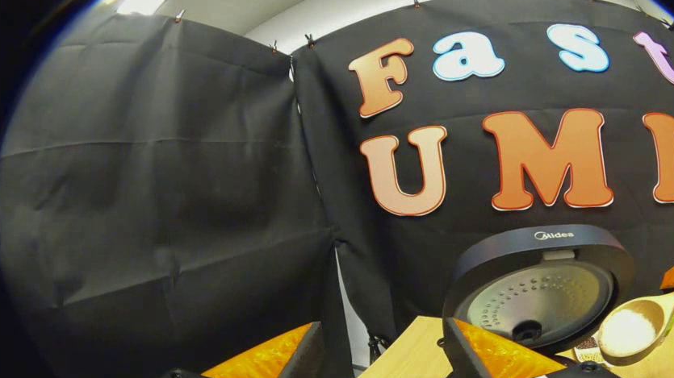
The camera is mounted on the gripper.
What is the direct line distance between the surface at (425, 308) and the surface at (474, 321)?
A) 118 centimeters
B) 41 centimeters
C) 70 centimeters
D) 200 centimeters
C
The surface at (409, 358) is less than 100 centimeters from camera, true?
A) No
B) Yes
B
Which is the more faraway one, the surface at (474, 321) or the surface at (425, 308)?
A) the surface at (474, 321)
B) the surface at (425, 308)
B
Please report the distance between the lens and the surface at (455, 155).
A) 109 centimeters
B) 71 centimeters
B
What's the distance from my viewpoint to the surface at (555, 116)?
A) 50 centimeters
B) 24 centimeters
A
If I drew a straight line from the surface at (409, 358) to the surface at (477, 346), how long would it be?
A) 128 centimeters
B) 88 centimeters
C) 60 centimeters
C
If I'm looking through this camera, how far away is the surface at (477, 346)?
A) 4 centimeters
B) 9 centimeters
B
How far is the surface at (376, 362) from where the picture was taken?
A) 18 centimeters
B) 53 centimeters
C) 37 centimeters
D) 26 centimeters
B
